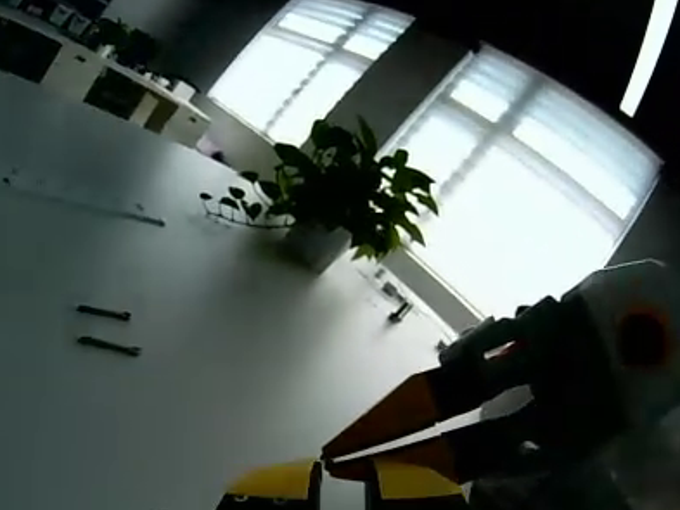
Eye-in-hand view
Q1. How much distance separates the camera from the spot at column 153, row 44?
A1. 2970 mm

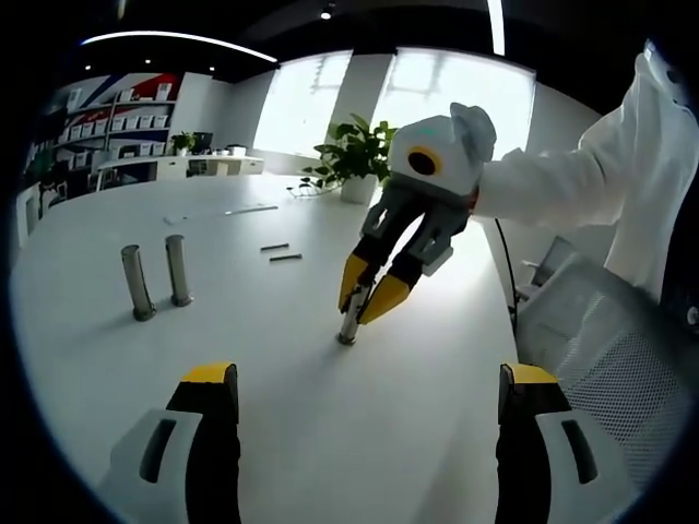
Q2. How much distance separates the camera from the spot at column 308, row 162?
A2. 3131 mm

